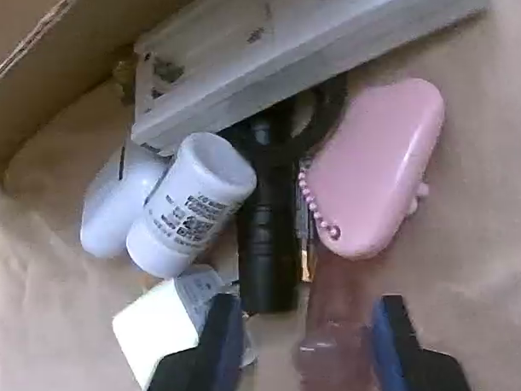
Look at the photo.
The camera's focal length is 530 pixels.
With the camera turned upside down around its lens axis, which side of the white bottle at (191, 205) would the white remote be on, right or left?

left

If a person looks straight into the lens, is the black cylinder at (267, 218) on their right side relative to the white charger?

no

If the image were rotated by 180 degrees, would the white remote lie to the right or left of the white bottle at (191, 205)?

left

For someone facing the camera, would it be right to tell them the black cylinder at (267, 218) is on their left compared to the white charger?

yes

